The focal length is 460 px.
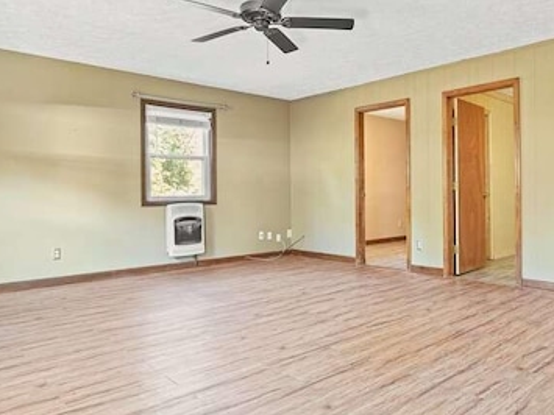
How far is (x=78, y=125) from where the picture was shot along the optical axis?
18.4 ft

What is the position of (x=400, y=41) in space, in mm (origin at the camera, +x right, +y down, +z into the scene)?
(1232, -1640, 4411)

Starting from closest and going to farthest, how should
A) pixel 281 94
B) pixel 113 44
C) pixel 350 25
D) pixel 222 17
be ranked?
1. pixel 350 25
2. pixel 222 17
3. pixel 113 44
4. pixel 281 94

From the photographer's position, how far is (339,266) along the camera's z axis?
6.28 meters

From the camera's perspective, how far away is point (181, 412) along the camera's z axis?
7.15 feet

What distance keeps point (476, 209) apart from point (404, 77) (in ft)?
6.29

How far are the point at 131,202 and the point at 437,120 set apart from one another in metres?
3.84

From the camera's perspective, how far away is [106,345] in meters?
3.23

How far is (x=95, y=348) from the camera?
3178 millimetres

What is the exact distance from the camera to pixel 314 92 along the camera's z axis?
6.85 m

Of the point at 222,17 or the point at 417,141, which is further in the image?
the point at 417,141

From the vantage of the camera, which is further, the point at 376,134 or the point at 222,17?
the point at 376,134

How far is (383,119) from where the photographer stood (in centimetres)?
876

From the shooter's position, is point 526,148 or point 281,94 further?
point 281,94

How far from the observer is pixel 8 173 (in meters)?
5.20

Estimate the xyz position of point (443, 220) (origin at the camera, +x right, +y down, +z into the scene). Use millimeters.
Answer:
(1991, 158, 5228)

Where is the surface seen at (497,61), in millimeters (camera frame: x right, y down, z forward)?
(2375, -1571, 4662)

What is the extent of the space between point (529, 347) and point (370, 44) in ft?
10.4

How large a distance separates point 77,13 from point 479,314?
411 cm

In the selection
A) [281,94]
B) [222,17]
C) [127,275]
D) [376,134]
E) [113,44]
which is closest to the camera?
[222,17]

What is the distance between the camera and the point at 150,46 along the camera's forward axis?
4.87m

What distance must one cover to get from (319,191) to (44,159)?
11.6ft

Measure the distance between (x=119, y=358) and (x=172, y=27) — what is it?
2.85m
